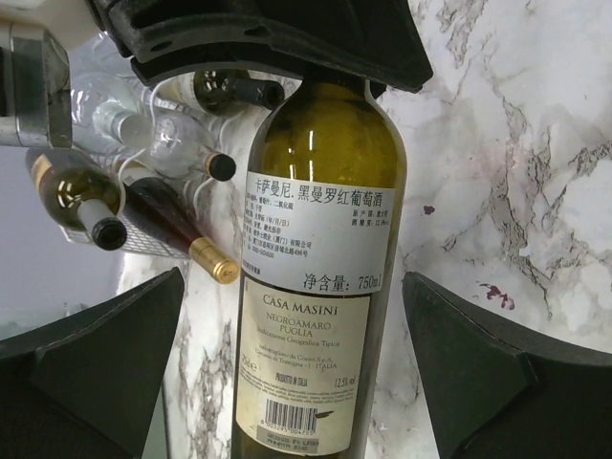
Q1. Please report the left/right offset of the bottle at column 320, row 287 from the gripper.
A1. 1.2 centimetres right

